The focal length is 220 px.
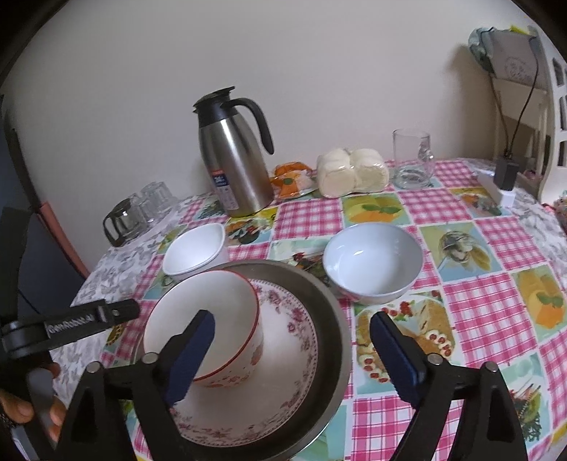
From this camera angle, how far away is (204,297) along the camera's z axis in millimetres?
206

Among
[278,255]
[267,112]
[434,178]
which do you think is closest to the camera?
[278,255]

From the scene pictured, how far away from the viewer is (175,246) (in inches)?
13.69

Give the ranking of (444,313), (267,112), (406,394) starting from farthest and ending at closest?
(267,112), (444,313), (406,394)

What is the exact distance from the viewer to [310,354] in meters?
0.162

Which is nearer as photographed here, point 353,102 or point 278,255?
point 278,255

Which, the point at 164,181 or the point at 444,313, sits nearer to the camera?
the point at 444,313

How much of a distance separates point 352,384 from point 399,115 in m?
0.612

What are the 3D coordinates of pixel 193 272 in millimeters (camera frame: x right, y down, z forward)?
(-123, 55, 281)

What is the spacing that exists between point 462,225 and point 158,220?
28.66 inches

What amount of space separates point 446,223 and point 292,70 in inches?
19.58

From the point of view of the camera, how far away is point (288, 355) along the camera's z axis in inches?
7.20

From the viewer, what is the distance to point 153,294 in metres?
0.350

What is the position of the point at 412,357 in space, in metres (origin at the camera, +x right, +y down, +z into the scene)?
(0.048, 0.046, 0.063)

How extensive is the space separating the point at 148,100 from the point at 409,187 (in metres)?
0.778

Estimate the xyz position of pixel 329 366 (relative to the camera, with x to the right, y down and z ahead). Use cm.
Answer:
(3.5, 10.3, 14.4)

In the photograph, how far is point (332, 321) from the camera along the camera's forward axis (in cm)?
17.5

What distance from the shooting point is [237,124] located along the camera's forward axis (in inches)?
15.84

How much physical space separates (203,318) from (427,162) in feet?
1.447

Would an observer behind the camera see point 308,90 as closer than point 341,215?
No

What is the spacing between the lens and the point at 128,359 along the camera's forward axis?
240mm

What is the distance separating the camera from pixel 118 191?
730 mm

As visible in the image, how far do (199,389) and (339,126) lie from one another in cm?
61.3
